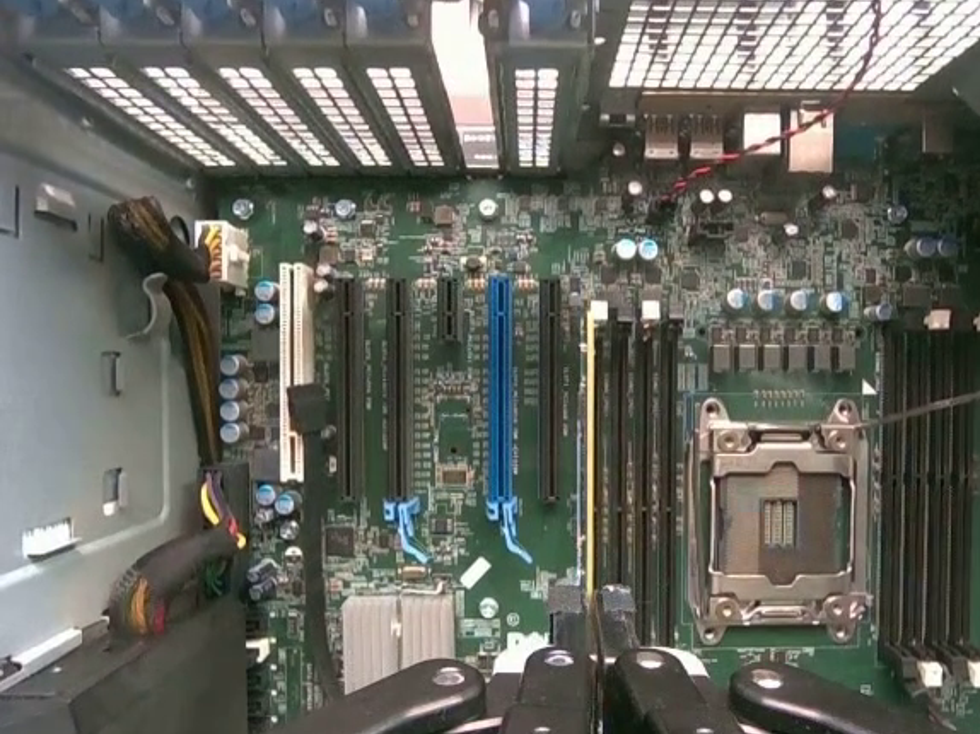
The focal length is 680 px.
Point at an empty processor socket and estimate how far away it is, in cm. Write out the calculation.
Pixel: (779, 521)
Edges: (776, 422), (776, 625)
Span in the image = 625 - 422 = 203 px
True span ~ 8.4 cm
Depth = focal length * true span / span in the image = 680 * 8.4 / 203 = 28.1 cm
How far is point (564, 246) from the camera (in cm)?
27.8
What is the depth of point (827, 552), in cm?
28.0
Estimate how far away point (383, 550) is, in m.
0.278
